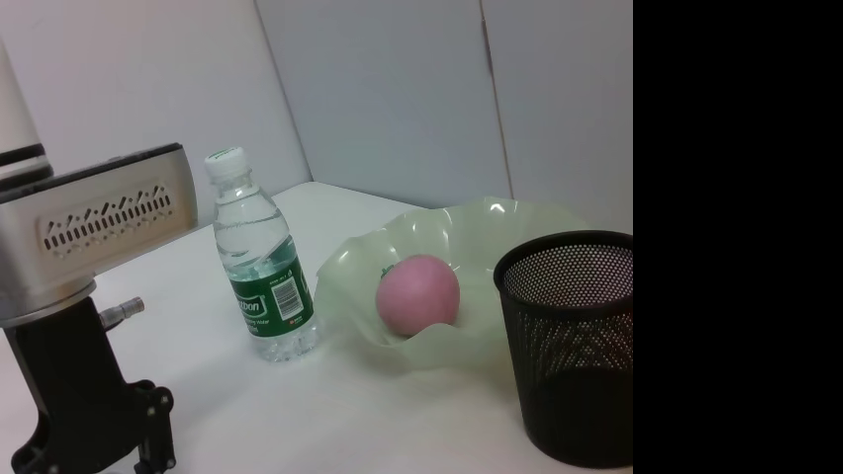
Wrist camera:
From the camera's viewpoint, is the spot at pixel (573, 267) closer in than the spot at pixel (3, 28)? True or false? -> true
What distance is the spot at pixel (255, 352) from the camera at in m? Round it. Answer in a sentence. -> The scene depth at the spot at pixel (255, 352) is 0.53 metres.
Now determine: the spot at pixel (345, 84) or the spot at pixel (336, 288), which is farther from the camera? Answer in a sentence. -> Depth comparison of the spot at pixel (345, 84) and the spot at pixel (336, 288): the farther is the spot at pixel (345, 84).
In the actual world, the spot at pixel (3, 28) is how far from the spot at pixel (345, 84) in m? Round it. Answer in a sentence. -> The segment joining the spot at pixel (3, 28) and the spot at pixel (345, 84) has a length of 0.41 metres.
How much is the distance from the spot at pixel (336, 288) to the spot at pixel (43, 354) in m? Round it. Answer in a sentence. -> The vector from the spot at pixel (336, 288) to the spot at pixel (43, 354) has a length of 0.26 metres.
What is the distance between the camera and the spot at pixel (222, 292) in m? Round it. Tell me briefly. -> The depth of the spot at pixel (222, 292) is 0.66 metres.
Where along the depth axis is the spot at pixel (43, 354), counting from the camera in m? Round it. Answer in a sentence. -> Seen from the camera, the spot at pixel (43, 354) lies at a depth of 0.29 metres.
